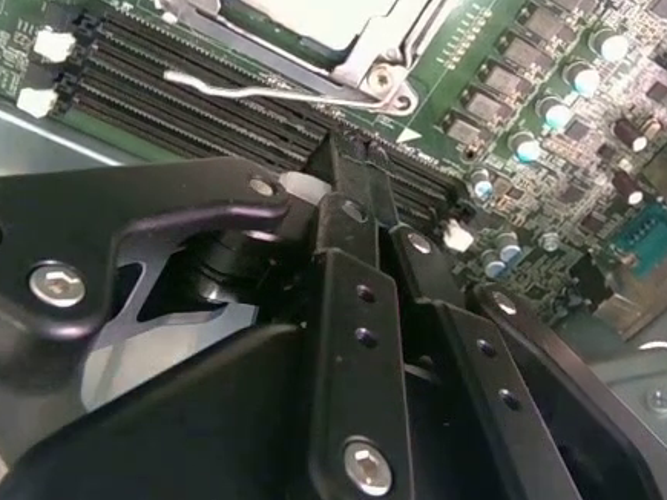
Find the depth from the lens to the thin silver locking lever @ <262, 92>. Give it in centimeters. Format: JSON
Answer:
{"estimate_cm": 19.6}
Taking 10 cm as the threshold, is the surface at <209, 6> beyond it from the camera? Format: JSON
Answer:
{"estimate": true}
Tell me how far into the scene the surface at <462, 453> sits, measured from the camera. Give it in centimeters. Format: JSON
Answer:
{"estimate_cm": 8.1}
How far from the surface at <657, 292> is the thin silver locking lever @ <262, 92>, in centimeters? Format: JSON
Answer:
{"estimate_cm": 15.9}
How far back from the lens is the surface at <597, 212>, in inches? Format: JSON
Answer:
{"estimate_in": 9.2}
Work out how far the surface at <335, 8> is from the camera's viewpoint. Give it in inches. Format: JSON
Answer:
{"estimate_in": 6.9}
